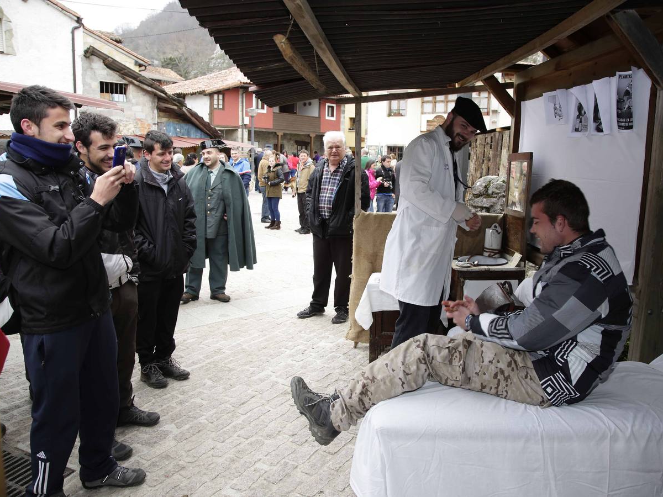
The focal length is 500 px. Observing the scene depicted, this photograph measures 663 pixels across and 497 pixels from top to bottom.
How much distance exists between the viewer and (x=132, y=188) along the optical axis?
9.21 ft

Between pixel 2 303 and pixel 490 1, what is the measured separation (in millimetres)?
3326

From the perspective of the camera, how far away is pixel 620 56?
11.2ft

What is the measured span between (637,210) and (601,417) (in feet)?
5.26

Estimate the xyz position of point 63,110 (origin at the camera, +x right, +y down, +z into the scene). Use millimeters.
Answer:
(-1302, -674, 2477)

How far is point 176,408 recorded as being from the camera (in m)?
3.80

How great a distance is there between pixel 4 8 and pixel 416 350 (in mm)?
22729

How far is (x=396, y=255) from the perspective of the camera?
3.76m

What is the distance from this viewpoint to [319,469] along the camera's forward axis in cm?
302

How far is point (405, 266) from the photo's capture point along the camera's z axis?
3.69 m

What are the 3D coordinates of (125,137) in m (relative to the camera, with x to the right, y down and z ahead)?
(-1.63, -0.88, 4.01)

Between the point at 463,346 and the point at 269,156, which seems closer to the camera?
the point at 463,346

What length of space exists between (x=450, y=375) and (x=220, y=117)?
36.9m

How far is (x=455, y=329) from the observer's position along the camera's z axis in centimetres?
334

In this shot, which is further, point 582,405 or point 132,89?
point 132,89

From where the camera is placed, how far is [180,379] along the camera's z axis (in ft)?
14.0

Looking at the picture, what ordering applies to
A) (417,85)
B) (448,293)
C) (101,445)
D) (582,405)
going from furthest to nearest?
(417,85), (448,293), (101,445), (582,405)

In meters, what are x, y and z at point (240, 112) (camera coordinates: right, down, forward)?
(-6.73, -10.00, 37.11)

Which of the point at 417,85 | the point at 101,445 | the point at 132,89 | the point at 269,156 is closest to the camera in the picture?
the point at 101,445

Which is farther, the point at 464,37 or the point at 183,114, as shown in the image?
the point at 183,114

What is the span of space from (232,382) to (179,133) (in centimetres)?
2771

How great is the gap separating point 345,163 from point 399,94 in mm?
1293

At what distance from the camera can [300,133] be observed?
4258cm
